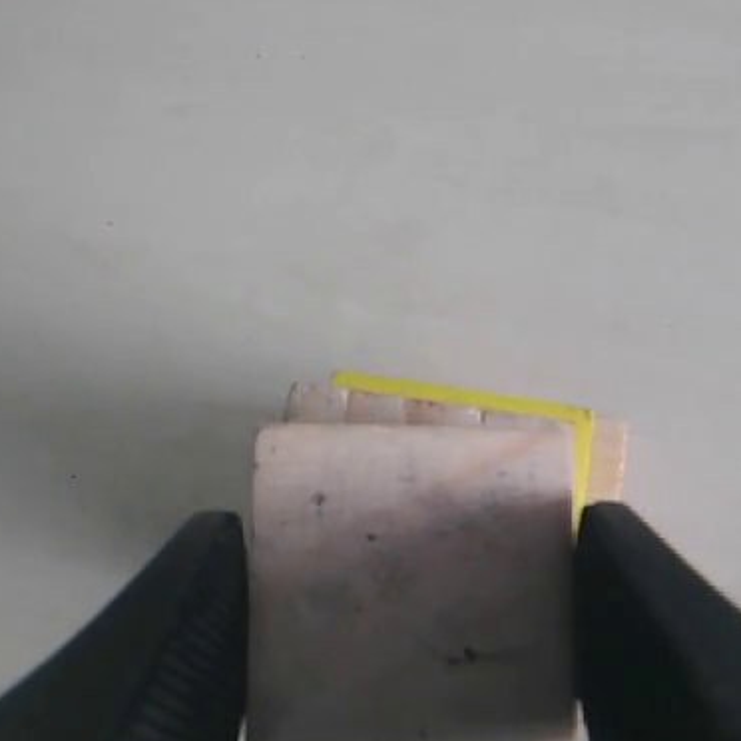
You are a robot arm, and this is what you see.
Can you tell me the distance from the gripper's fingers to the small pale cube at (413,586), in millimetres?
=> 4
